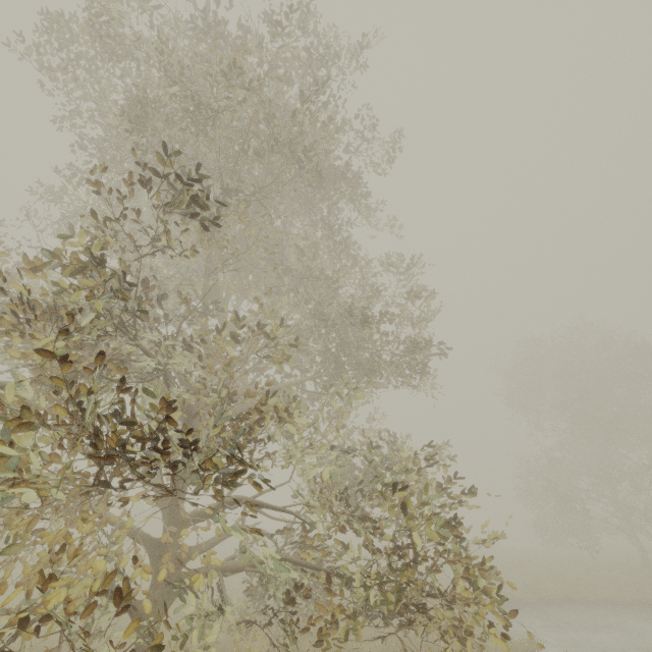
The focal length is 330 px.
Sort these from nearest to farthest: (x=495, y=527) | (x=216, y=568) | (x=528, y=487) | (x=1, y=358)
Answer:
(x=1, y=358) → (x=216, y=568) → (x=528, y=487) → (x=495, y=527)

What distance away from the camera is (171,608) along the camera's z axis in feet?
37.7

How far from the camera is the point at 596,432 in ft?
67.2

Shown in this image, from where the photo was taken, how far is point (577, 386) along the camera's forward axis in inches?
910

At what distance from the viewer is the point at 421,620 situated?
436 cm

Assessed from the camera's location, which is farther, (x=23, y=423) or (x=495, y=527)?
(x=495, y=527)

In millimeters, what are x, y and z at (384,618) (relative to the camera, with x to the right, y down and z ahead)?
(993, 4966, 5527)

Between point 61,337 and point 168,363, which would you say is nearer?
point 61,337

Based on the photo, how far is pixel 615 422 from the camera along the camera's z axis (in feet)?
71.3

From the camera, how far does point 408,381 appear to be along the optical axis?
314 inches

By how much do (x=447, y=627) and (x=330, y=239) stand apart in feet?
27.2

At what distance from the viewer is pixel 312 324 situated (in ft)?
27.0

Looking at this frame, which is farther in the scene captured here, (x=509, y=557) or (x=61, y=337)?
(x=509, y=557)

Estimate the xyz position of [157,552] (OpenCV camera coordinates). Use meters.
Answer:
(-2.95, 3.97, 5.71)

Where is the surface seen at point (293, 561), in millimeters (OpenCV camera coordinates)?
(-550, 4044, 5590)

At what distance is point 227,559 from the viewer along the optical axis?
19.3 ft

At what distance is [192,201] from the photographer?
3088 millimetres

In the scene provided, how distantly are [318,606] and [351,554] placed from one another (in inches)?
29.2

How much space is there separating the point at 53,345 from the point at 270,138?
625 cm

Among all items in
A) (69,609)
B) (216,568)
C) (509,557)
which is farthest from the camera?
(509,557)

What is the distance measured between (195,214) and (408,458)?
515 cm
